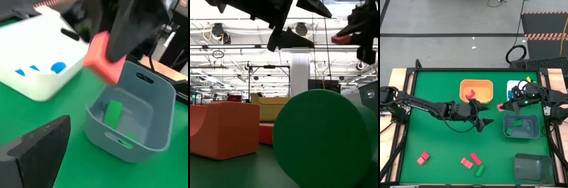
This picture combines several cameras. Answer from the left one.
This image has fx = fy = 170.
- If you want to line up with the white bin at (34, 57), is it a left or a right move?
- Left
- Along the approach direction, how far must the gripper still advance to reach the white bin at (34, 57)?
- 304 millimeters
